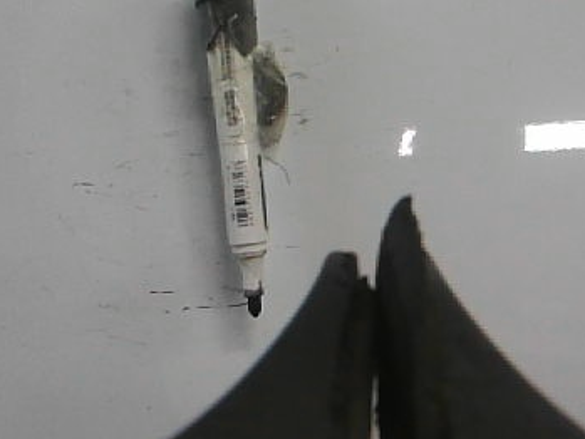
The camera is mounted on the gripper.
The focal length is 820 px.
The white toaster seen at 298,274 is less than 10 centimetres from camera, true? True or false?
not in this picture

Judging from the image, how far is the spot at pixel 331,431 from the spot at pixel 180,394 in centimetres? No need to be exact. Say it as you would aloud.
twenty-six centimetres

